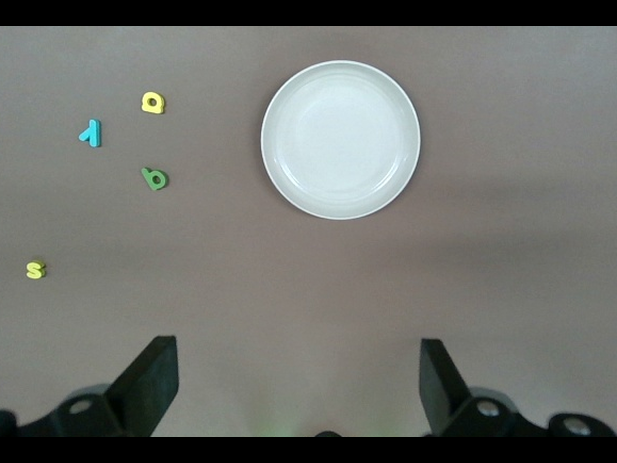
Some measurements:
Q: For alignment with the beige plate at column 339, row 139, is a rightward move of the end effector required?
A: Yes.
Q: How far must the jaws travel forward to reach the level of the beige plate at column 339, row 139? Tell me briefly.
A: Close to 38.1 cm.
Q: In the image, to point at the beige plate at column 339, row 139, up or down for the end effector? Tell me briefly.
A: Up, as the camera sees it.
